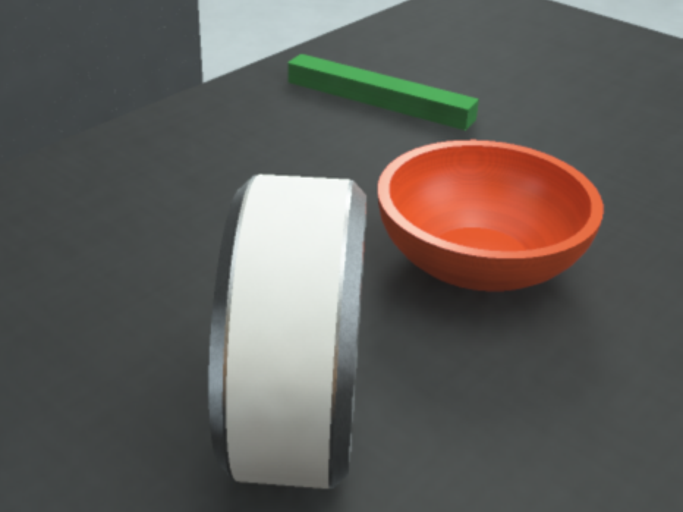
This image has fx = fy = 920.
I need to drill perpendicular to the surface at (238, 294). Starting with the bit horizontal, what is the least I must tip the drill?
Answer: 49 deg
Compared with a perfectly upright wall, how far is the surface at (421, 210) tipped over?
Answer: 45 deg
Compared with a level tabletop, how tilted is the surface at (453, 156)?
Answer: 83 deg
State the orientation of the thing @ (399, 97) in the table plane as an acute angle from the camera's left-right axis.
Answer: 29 deg
